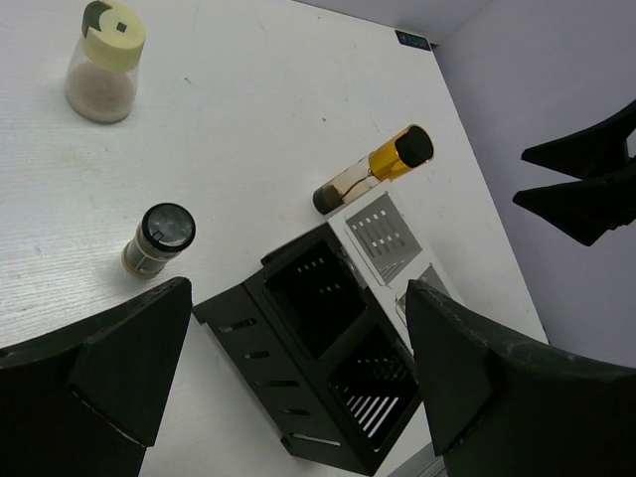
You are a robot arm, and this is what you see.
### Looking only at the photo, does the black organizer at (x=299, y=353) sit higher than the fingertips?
nope

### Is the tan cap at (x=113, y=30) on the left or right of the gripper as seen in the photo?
left

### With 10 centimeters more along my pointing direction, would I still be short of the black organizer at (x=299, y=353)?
nope

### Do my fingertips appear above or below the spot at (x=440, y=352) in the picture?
above

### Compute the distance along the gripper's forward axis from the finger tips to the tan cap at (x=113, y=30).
about 26 centimeters

